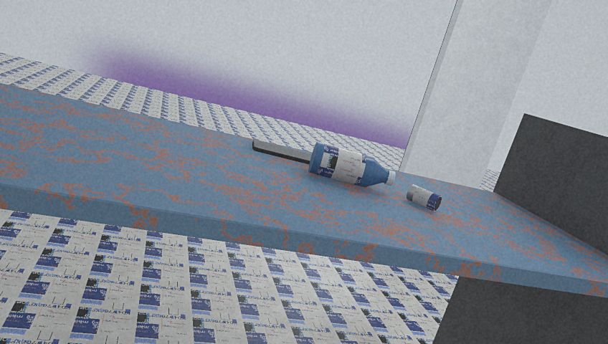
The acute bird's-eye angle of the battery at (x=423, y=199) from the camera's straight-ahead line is 56°.
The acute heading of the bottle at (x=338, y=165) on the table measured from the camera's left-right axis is 2°.
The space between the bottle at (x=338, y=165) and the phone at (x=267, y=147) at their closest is 3.8 cm.
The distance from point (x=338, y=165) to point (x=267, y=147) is 18.5 cm.
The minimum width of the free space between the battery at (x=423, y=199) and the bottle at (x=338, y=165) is 3.3 cm.
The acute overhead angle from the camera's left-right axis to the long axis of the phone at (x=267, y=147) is 7°.
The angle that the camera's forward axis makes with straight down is 76°.
